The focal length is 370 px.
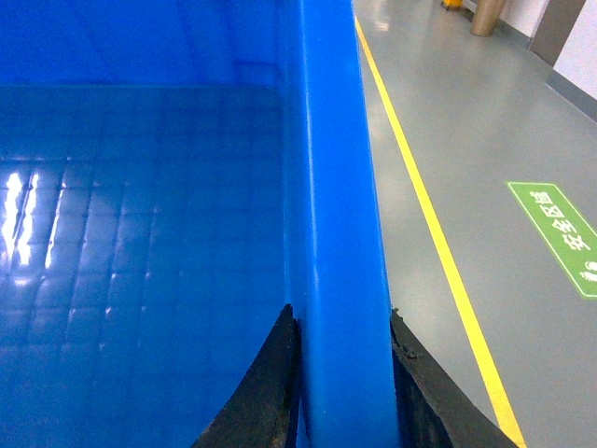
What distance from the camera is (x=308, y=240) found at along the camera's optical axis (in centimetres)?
7.7

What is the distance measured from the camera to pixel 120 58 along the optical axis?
0.861 feet

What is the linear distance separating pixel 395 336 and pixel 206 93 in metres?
0.251

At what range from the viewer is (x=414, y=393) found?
0.067 metres

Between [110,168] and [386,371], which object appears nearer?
[386,371]

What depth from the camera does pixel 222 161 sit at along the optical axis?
10.19 inches

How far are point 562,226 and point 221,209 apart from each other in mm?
1862

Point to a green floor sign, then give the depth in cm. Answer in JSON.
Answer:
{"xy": [560, 233], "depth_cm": 163.3}

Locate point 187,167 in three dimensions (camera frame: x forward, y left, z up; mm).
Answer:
(257, 81, 44)

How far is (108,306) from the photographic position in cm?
22.3

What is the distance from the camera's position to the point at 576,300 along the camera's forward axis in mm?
1387

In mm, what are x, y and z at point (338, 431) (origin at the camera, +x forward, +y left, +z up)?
(67, -6, -36)

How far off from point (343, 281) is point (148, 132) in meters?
0.239

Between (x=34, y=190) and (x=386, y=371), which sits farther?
(x=34, y=190)

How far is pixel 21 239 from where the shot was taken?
23.7 cm

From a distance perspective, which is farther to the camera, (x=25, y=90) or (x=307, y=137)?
(x=25, y=90)

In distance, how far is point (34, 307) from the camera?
0.725ft

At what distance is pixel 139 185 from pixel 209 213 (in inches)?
2.08
